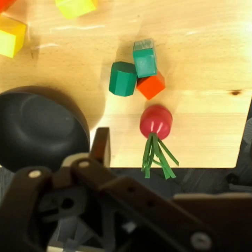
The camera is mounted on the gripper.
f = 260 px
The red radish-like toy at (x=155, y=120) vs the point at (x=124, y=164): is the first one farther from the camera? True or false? false
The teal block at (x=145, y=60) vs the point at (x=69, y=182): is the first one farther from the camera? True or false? true
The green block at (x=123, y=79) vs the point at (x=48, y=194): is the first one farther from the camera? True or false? true
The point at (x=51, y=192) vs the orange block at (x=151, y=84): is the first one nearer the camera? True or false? true
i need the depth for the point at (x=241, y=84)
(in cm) 39.0 centimeters
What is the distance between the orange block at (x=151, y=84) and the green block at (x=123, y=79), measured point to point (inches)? 1.7 inches
